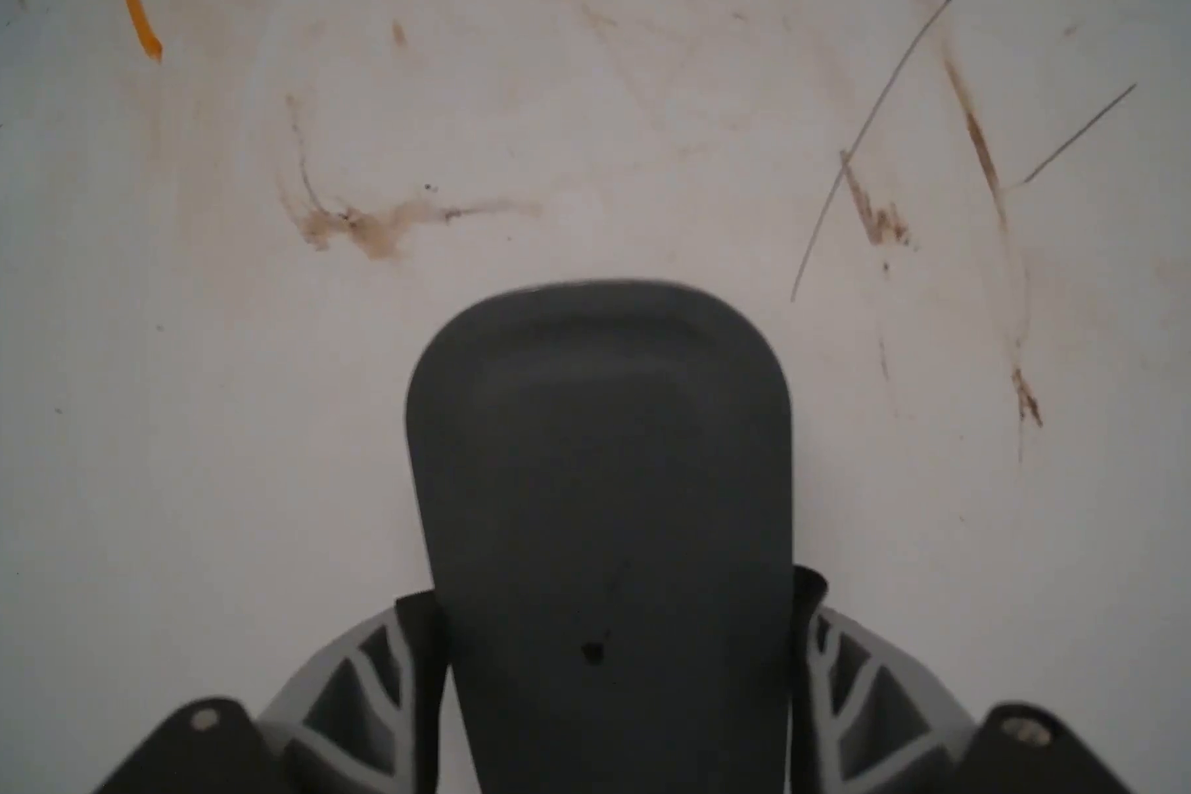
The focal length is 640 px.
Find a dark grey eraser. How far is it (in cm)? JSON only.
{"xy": [601, 521], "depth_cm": 9.4}
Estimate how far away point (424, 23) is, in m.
0.097
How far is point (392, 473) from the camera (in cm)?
12.1
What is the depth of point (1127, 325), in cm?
10.7
